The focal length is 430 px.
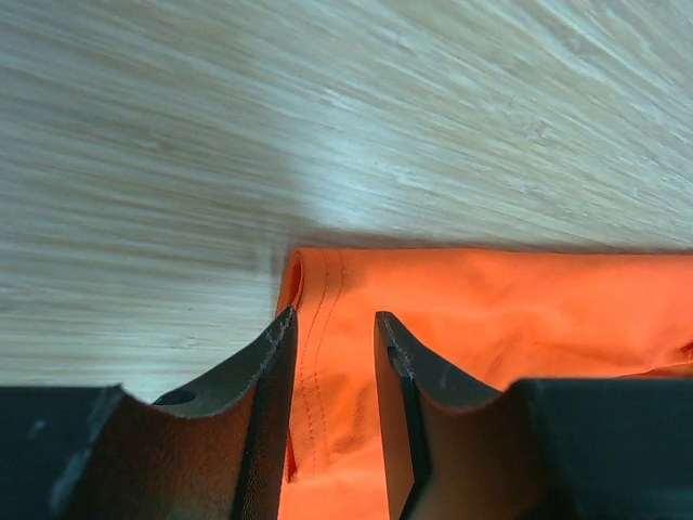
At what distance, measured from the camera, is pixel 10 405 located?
0.03 m

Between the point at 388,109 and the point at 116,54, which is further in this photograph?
the point at 388,109

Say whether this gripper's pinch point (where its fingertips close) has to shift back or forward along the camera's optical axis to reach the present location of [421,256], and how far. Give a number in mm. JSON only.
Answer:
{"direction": "forward", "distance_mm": 32}

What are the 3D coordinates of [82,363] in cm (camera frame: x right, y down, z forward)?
(-9.4, 3.6, 15.0)

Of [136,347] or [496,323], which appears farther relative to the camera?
[496,323]

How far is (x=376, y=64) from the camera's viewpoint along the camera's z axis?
0.453ft

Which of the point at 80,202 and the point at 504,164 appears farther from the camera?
the point at 504,164

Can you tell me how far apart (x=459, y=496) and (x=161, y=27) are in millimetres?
125

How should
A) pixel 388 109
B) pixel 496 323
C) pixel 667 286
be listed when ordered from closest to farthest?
pixel 388 109 < pixel 496 323 < pixel 667 286

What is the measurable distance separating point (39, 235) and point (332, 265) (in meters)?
0.09

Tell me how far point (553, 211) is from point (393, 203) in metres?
0.09

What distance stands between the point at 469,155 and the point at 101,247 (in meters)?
0.14

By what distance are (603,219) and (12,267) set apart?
26.1 centimetres

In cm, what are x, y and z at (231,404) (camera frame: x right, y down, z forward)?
(-1.8, 2.2, 6.5)

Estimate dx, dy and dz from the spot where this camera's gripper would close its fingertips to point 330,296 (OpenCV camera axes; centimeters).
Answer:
(-0.3, -0.5, 1.6)

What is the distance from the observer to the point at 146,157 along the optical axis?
0.12m

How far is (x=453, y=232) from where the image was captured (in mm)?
189

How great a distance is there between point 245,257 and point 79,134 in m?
0.06

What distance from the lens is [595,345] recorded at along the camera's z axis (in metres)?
0.28

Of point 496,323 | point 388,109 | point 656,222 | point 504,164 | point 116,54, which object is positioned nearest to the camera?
point 116,54

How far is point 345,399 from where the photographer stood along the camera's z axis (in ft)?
0.66

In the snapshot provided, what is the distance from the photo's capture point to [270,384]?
87 mm

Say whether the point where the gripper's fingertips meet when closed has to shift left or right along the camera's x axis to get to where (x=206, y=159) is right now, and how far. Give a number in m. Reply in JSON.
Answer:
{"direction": "left", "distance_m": 0.041}

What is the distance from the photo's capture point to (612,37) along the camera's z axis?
0.556 ft

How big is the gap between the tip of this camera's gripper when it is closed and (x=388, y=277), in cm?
3.3

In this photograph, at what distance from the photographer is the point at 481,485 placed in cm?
4.7

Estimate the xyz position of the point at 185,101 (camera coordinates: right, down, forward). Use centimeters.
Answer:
(-4.7, -4.6, 12.2)
